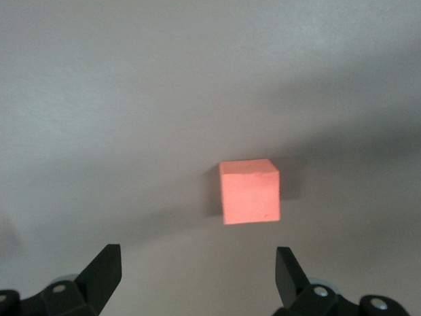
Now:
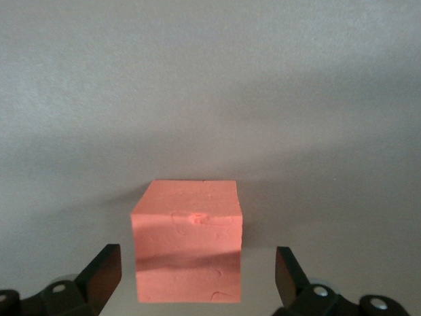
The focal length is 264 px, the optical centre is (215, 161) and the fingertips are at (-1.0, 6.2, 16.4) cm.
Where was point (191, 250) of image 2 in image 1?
[253, 191]
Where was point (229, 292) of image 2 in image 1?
[273, 214]
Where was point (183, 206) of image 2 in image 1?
[247, 170]
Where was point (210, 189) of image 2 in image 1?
[256, 163]
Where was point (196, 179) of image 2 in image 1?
[245, 159]
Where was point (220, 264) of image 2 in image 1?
[268, 198]
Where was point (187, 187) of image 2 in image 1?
[242, 163]
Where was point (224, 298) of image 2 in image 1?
[270, 218]
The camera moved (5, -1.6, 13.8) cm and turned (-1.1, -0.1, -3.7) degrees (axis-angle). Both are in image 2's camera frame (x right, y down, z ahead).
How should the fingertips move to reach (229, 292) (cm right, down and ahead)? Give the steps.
Match in image 1: (273, 214)
Lens distortion: small
Without the rotation = (273, 214) rotated by (1.1, 0.1, 3.7) degrees = (270, 212)
Disparity in y = 212 - 292 = -80 px
Pixels from centre = 212 - 161 = 51 px
Depth = (focal length * move down - pixels from centre * move ahead) / disparity = (264 * (-1.6) - 51 * 13.8) / (-80) = (-422.4 - 703.8) / (-80) = -1126.2 / (-80) = 14.1 cm
Right of the camera = (x - centre x) * depth / focal length = (229 - 215) * 14.1 / 264 = 0.7 cm
Down from the camera = (y - centre y) * depth / focal length = (292 - 161) * 14.1 / 264 = 7.0 cm
From the fingertips = (right, down, depth) - fingertips = (0.7, 7.0, 14.1) - (-1.0, 6.2, 16.4) = (1.7, 0.8, -2.3) cm
Is that point where the fingertips would close? yes
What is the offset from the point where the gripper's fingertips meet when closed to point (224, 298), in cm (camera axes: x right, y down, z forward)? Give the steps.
Match in image 1: (270, 218)
Lens distortion: small
Without the rotation = (270, 218) rotated by (1.1, 0.1, 3.7) degrees = (267, 216)
Disparity in y = 216 - 298 = -82 px
Pixels from centre = 216 - 161 = 55 px
Depth = (focal length * move down - pixels from centre * move ahead) / disparity = (264 * (-1.6) - 55 * 13.8) / (-82) = (-422.4 - 759) / (-82) = -1181.4 / (-82) = 14.4 cm
Right of the camera = (x - centre x) * depth / focal length = (224 - 215) * 14.4 / 264 = 0.5 cm
Down from the camera = (y - centre y) * depth / focal length = (298 - 161) * 14.4 / 264 = 7.5 cm
From the fingertips = (right, down, depth) - fingertips = (0.5, 7.5, 14.4) - (-1.0, 6.2, 16.4) = (1.5, 1.3, -2.0) cm
Is that point where the fingertips would close? maybe
